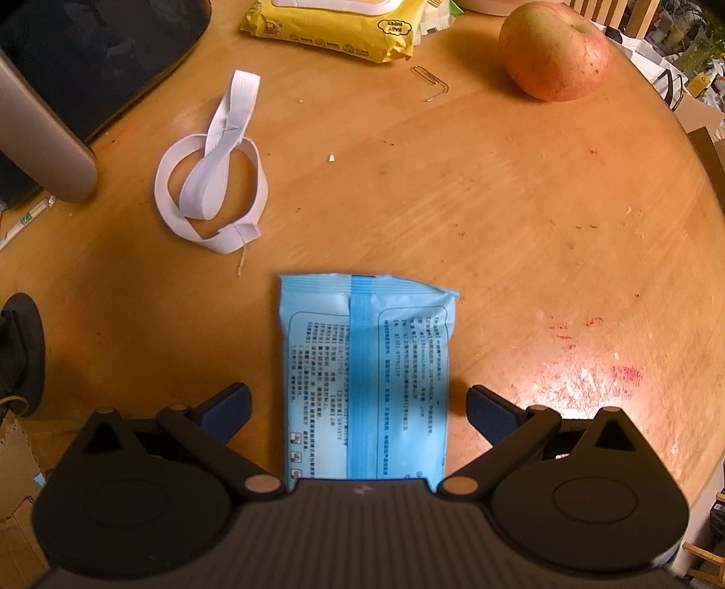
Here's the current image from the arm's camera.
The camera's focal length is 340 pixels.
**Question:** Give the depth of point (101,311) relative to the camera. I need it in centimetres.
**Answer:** Roughly 13.2 cm from the viewpoint.

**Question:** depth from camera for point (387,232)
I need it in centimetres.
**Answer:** The camera is 14.1 cm from point (387,232).

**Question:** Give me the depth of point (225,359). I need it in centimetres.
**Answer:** Its depth is about 13.1 cm.

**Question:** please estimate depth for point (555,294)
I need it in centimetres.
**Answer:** The depth is 13.8 cm.

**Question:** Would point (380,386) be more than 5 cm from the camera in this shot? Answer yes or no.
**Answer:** yes

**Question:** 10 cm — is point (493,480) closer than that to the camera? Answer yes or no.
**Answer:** yes

